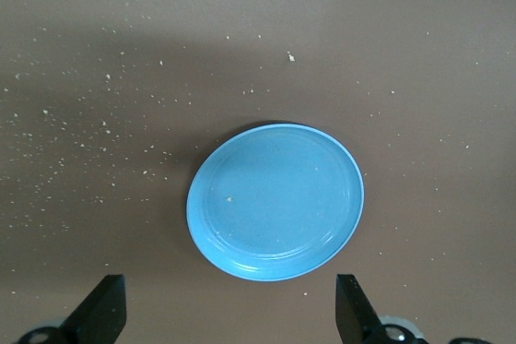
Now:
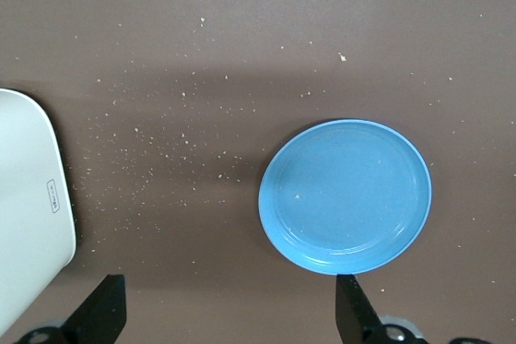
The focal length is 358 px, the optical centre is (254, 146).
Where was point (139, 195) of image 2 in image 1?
[44, 189]
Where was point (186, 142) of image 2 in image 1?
[107, 131]
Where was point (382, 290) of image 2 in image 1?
[305, 294]
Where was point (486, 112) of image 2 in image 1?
[419, 128]
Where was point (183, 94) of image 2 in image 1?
[108, 76]
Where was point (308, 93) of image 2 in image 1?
[251, 91]
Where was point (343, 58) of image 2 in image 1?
[291, 58]
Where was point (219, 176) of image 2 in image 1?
[144, 172]
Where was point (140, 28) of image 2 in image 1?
out of view
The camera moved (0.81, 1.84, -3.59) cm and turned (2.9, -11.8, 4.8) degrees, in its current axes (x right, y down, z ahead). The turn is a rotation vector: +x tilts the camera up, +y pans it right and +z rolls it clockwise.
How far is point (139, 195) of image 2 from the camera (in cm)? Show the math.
Same point in image 1: (44, 189)
Lens distortion: small
Without the rotation = (44, 189) rotated by (-2.9, 11.8, -4.8) degrees = (137, 216)
Disparity in y = 216 - 195 = 21 px
Pixels from centre = 216 - 146 = 70 px
Depth = (focal length × move down - pixels from centre × move ahead) / disparity = (358 × 1.84 - 70 × (-3.59)) / 21 = (658.72 - (-251.3)) / 21 = 910.02 / 21 = 43.3 cm
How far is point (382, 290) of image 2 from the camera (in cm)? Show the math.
Same point in image 1: (305, 294)
Lens distortion: small
Without the rotation = (305, 294) rotated by (-2.9, 11.8, -4.8) degrees = (400, 317)
Disparity in y = 317 - 290 = 27 px
Pixels from centre = 317 - 146 = 171 px
Depth = (focal length × move down - pixels from centre × move ahead) / disparity = (358 × 1.84 - 171 × (-3.59)) / 27 = (658.72 - (-613.89)) / 27 = 1272.61 / 27 = 47.1 cm
